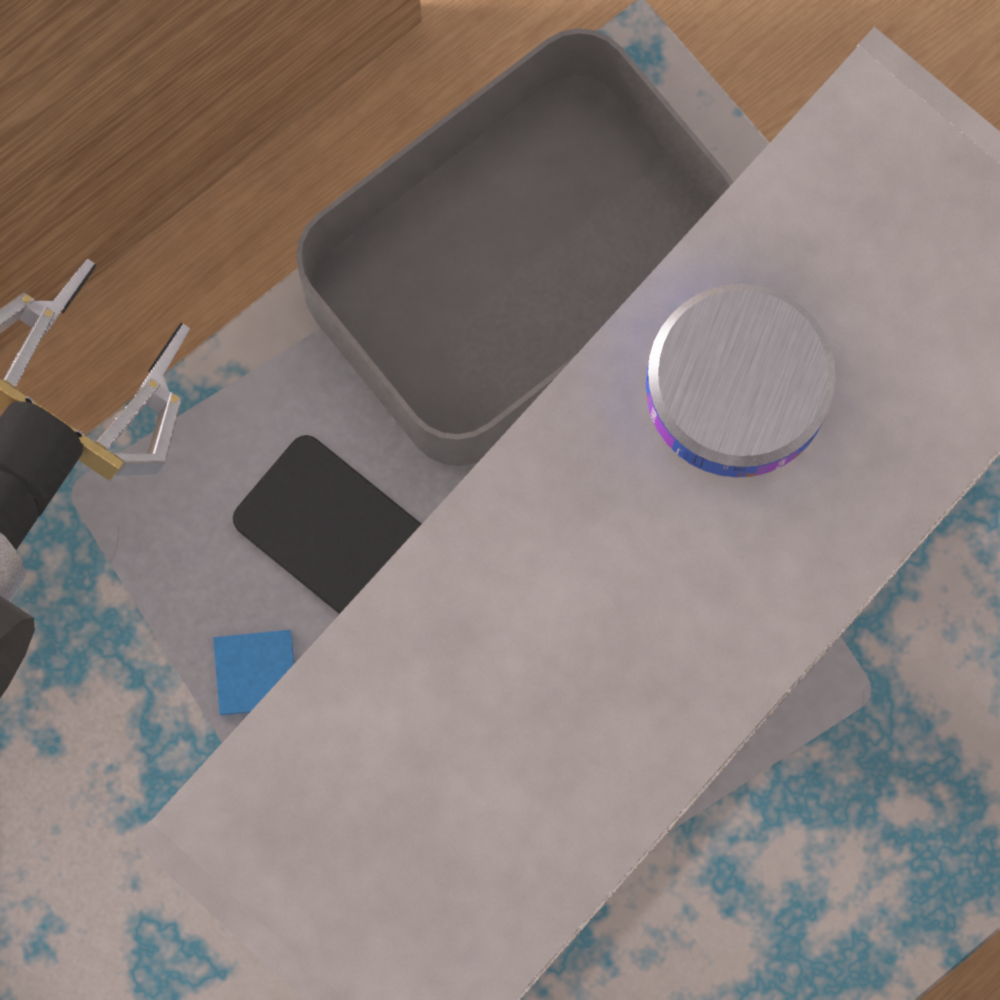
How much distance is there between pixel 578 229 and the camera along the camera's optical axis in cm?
191.8

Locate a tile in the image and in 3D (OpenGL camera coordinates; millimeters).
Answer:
(250,667), at (-157, -106, -1861)

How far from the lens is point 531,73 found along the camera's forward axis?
6.189 ft

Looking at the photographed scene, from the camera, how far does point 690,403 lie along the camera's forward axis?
4.371 ft

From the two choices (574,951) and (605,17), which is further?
(605,17)

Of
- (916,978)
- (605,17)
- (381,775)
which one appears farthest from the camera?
(605,17)

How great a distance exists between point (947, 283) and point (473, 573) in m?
0.26

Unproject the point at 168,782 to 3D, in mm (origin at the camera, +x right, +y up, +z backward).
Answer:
(-209, -178, -1857)

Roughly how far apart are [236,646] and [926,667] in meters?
0.44

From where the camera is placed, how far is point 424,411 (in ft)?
6.22

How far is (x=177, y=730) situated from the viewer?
1863mm

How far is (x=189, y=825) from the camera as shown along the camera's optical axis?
133.3 cm

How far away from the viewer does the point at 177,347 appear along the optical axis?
1746 mm

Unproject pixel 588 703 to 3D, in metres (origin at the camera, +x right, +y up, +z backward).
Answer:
(0.040, -0.093, -1.343)

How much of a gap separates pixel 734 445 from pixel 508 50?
1.35m

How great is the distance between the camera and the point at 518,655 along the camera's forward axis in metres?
1.35

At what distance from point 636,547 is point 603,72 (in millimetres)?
635
